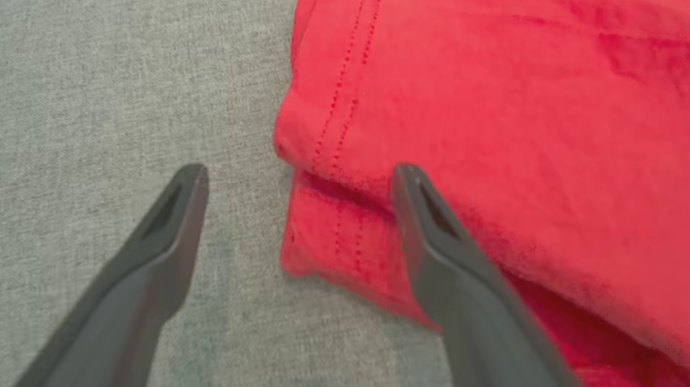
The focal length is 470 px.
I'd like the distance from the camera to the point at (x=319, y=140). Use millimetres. 111
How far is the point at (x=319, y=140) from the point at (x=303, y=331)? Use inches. 2.0
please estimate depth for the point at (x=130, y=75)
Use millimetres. 153
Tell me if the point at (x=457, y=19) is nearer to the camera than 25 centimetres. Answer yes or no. Yes.
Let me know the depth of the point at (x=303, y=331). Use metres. 0.122
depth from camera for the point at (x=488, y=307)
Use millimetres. 72
